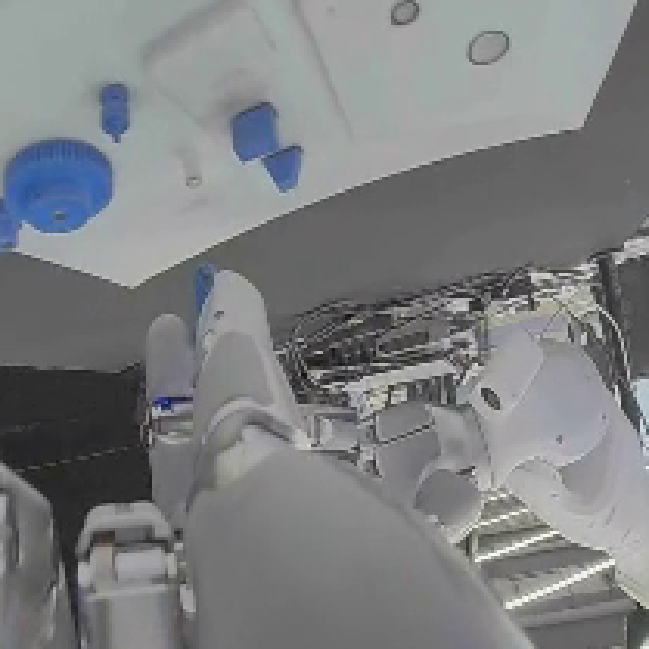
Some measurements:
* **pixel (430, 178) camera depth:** 33.2 cm
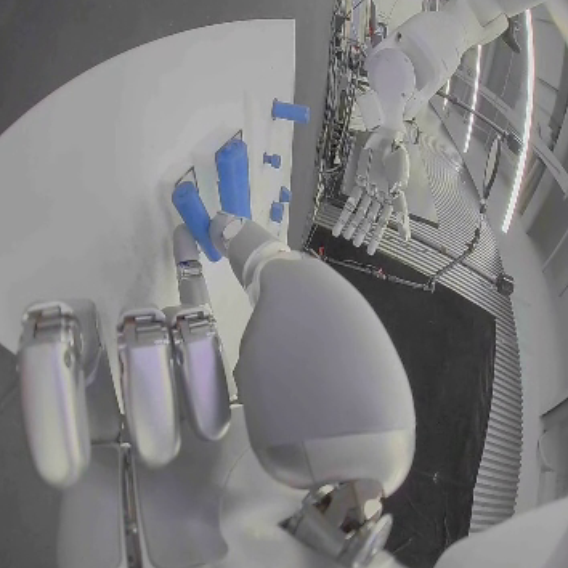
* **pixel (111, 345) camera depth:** 11.1 cm
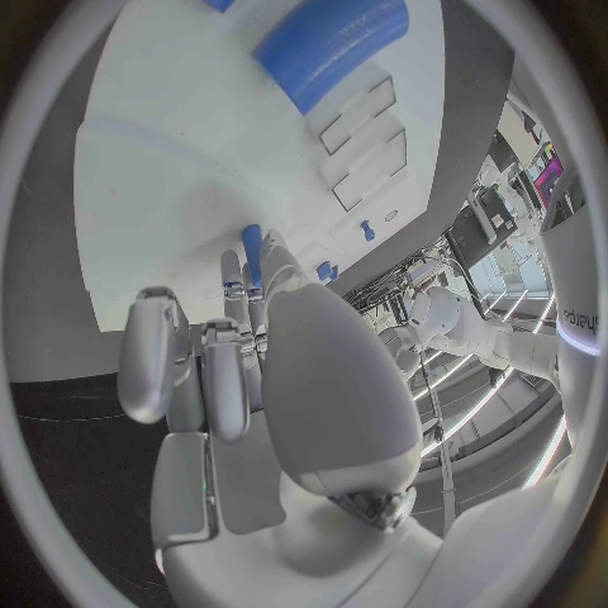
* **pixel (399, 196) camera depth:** 18.9 cm
